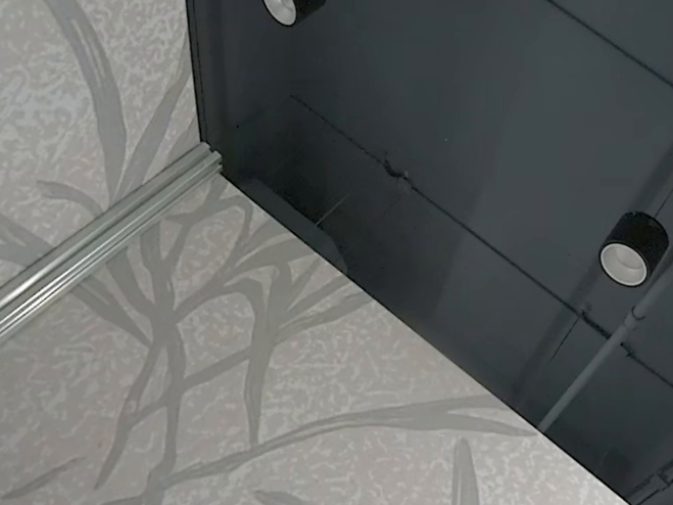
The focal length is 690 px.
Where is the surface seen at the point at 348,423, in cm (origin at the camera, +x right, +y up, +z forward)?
(2.2, -18.6, 80.5)

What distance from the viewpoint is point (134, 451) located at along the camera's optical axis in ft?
2.550

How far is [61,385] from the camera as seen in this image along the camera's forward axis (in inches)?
31.86

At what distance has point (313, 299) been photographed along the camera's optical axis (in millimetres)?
885

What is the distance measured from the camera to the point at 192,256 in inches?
35.54

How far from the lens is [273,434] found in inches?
31.26

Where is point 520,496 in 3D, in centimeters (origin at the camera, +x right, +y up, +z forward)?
(21.7, -26.5, 76.9)

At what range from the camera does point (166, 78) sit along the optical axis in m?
0.830

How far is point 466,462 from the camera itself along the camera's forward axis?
2.583ft

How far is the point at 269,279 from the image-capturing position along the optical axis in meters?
0.894

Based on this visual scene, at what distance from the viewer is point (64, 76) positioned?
2.366ft

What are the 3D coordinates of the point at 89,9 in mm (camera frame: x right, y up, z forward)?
(-218, 209, 698)
